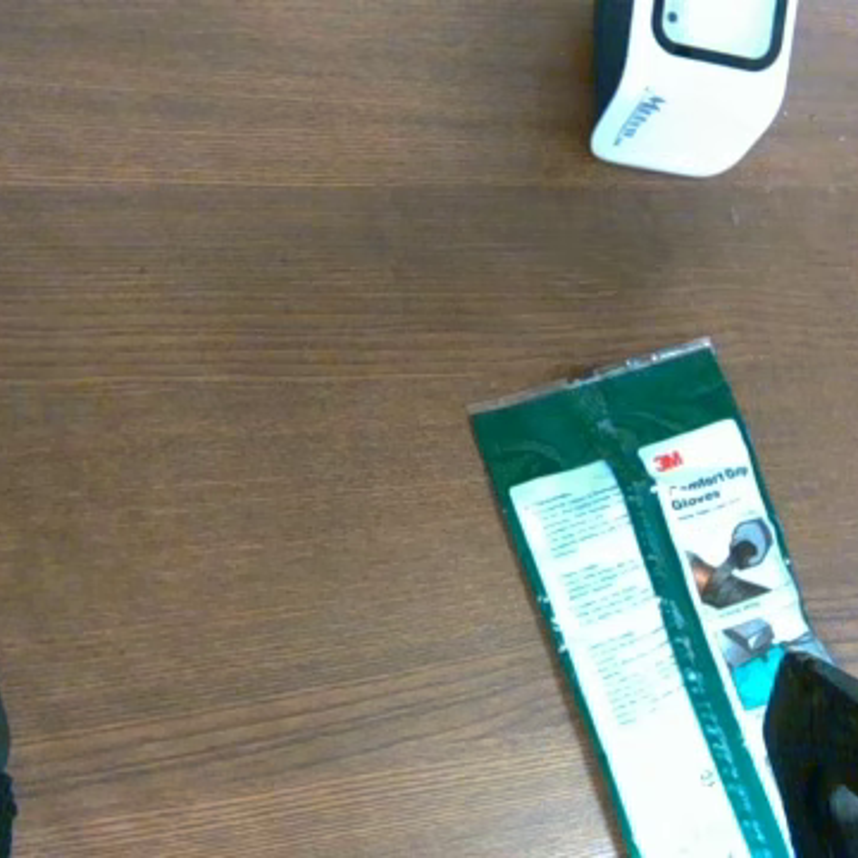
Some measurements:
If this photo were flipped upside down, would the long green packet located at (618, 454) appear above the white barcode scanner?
yes
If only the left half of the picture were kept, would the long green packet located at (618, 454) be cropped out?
yes
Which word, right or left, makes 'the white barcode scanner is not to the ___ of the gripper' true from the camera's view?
left
